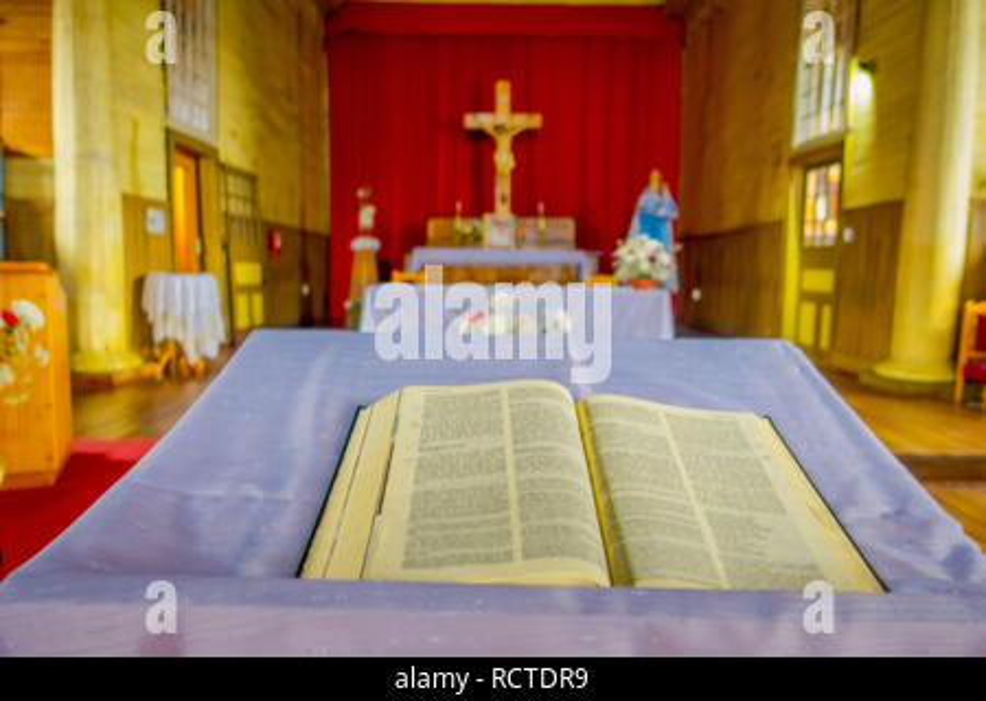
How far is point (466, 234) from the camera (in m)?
7.24
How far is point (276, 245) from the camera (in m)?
7.68
